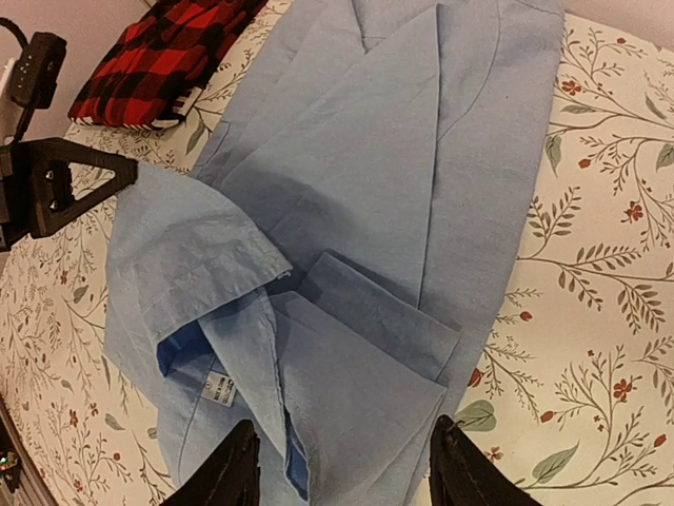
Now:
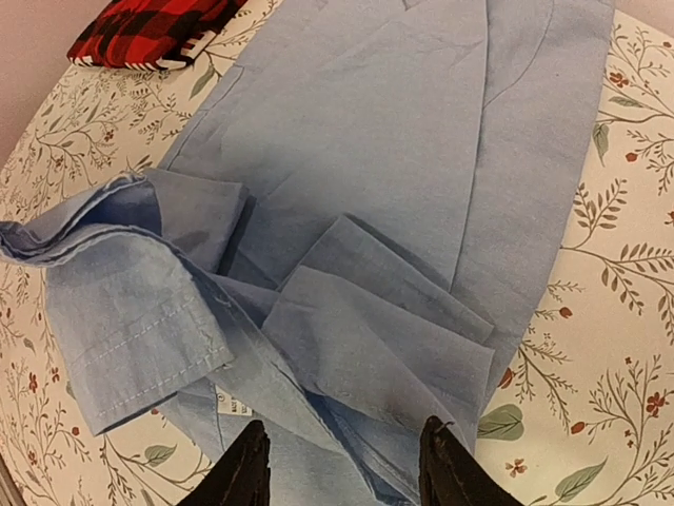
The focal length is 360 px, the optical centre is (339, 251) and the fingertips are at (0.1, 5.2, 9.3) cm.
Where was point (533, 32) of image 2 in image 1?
[482, 57]
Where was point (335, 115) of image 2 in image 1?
[311, 163]
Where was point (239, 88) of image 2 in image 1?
[228, 143]
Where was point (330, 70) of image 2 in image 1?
[304, 120]
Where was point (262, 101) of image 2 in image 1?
[249, 155]
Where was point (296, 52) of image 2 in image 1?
[273, 104]
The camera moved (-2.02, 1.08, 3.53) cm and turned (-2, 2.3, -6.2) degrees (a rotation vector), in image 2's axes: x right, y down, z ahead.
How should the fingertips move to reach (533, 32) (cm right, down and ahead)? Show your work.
Match in image 1: (482, 57)
Lens distortion: too large to triangulate
Depth by eye ≈ 18.6 cm
Right of the camera ≈ 13.1 cm
Down from the camera ≈ -14.7 cm
From the fingertips = (right, down, depth) - fingertips = (13.1, -14.7, 18.6) - (0.1, 5.2, 9.3) = (13.0, -19.9, 9.3) cm
Would the fingertips close on that exact spot? no
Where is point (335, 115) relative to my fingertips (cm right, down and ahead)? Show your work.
Match in image 1: (311, 163)
Lens distortion: too large to triangulate
Depth by eye ≈ 21.0 cm
Right of the camera ≈ -0.2 cm
Down from the camera ≈ -8.3 cm
From the fingertips = (right, down, depth) - fingertips = (-0.2, -8.3, 21.0) - (0.1, 5.2, 9.3) = (-0.3, -13.5, 11.7) cm
Would the fingertips close on that exact spot? no
